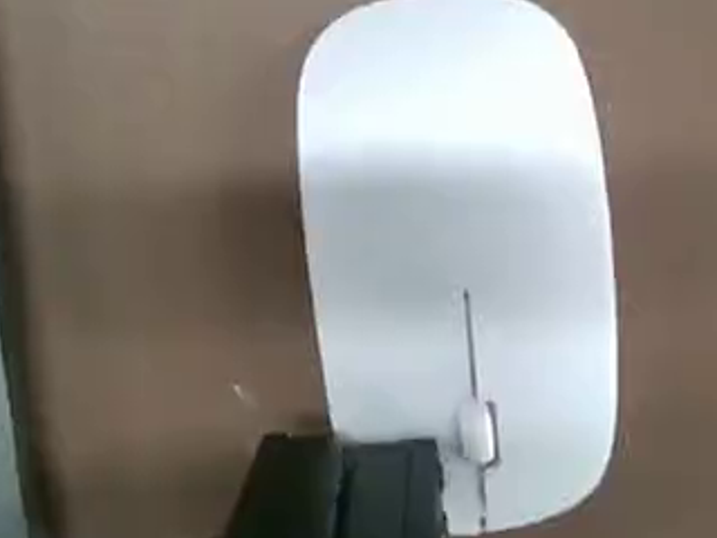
[INFO] camera-to-small glossy white oval mouse located at column 460, row 258 distance: 6.7 in
[INFO] measured depth of the spot at column 155, row 245: 7.2 in
[INFO] more distant of the spot at column 469, row 126 / the spot at column 196, row 525: The spot at column 196, row 525
[INFO] estimated depth of the spot at column 373, row 328: 6.9 in
